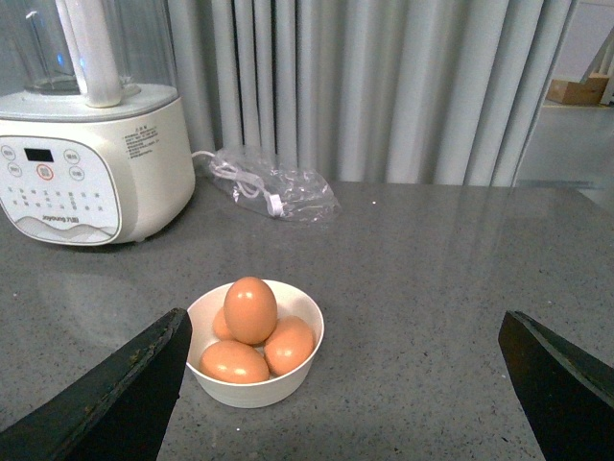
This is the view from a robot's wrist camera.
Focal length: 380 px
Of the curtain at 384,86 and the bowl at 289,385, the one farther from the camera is the curtain.
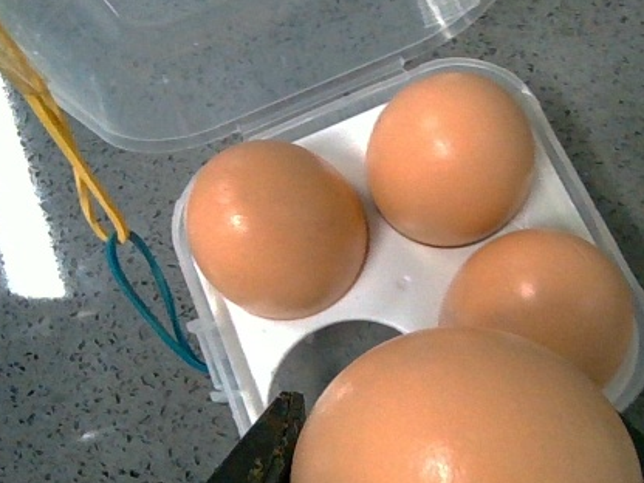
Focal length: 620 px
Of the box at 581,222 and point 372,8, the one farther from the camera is point 372,8.
